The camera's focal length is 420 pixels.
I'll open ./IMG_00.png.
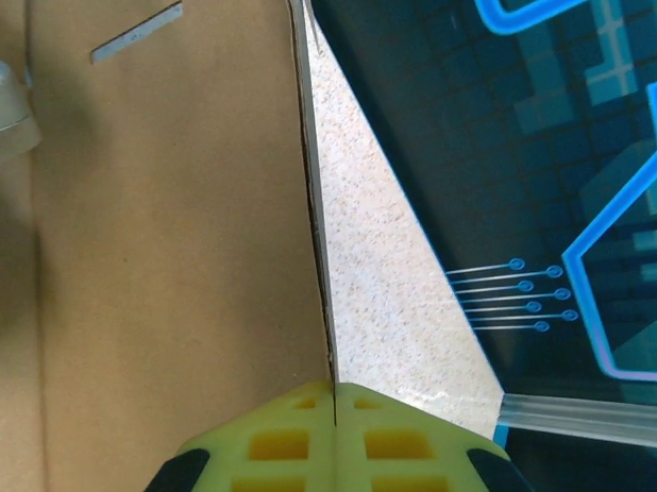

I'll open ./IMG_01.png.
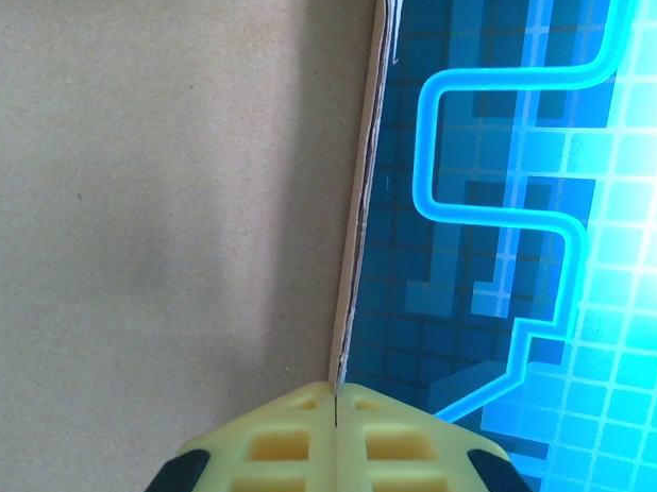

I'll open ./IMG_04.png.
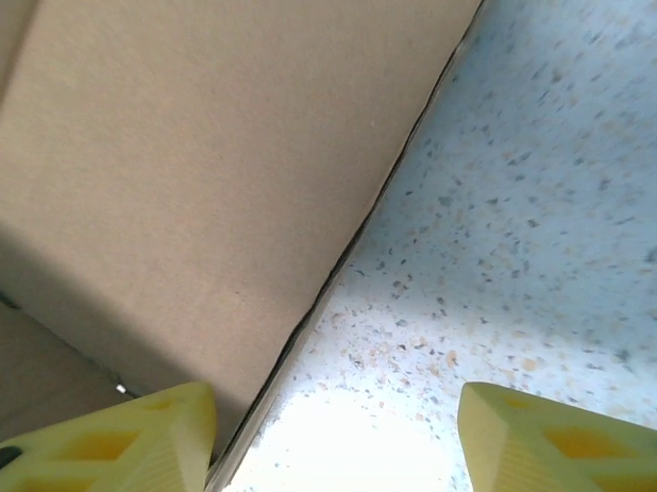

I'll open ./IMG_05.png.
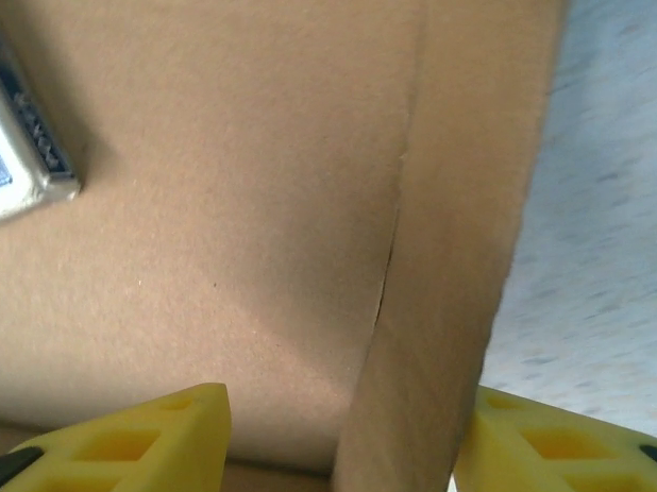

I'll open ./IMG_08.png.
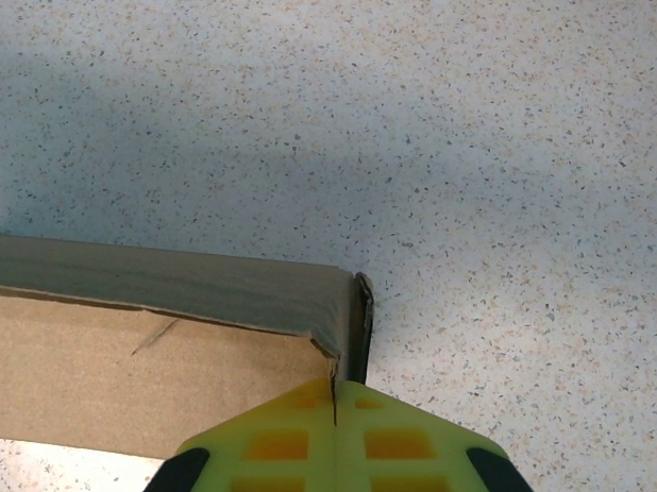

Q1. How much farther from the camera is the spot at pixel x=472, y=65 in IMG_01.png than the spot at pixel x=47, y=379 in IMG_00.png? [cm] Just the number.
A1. 14.7

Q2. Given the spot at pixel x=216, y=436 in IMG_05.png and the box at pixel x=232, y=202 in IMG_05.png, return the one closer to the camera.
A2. spot at pixel x=216, y=436 in IMG_05.png

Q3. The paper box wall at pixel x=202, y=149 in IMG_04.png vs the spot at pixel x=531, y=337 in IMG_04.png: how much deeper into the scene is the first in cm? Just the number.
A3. 2.2

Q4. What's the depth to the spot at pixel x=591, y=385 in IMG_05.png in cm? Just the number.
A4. 13.1

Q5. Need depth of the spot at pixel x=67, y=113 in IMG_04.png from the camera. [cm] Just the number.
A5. 16.6

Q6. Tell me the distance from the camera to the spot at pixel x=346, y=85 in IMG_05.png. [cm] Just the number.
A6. 11.1

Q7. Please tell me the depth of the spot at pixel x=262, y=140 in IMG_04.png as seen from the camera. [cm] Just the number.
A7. 14.8

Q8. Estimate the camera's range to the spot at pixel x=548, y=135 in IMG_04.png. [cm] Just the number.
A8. 12.7

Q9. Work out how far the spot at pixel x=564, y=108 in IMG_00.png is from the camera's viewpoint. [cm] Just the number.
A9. 38.9

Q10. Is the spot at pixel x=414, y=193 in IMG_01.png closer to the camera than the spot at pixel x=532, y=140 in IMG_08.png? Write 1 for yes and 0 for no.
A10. 0

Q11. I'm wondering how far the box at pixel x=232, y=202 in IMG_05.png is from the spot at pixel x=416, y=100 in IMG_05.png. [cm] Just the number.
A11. 5.7

